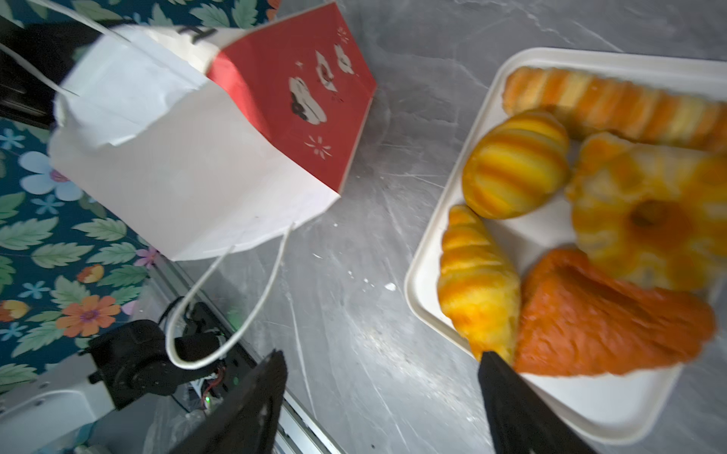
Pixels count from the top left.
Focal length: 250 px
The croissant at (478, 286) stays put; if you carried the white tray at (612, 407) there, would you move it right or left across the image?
left
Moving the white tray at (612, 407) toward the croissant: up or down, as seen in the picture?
up
